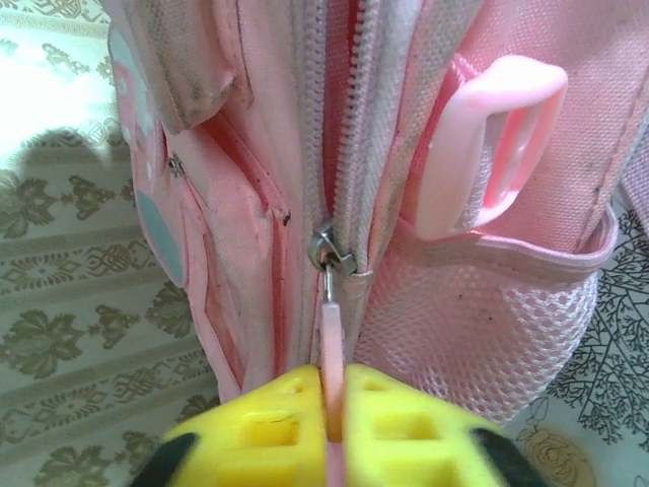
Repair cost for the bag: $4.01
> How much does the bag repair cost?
The repair costs $4.01.
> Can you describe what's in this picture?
Yellow gripper fingers are holding the zip pull of a pink backpack that rests on patterned cloth.
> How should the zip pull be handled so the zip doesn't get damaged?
Grip the pull tab firmly and draw it smoothly along the line of the zip, without yanking it sideways.
> Up or down from the gripper's aim in the wrist cam: how far to the metal slider located at (330, 249)? Roughly is fine.
3 cm up
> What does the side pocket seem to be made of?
It seems to be made of mesh fabric with a solid fabric band along the top.
